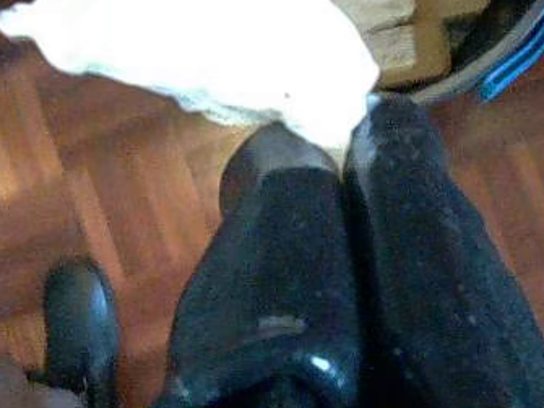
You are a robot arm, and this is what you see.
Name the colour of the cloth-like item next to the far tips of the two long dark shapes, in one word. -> White
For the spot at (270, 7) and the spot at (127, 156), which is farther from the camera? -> It would be the spot at (127, 156).
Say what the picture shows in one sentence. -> Two long, dark, shiny shapes reach toward a bright white cloth-like item above a reddish-brown patterned floor, with a smaller dark rounded object at the lower left.
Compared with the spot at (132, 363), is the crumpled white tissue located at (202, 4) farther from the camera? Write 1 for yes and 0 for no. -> 0
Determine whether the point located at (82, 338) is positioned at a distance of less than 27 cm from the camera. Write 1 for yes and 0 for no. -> 0
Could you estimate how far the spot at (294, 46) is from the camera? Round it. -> The camera is 9 cm from the spot at (294, 46).
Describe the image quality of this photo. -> Blurry and grainy, with overexposed white areas
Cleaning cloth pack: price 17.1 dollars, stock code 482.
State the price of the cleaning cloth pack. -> The cleaning cloth pack costs 17.1 dollars.
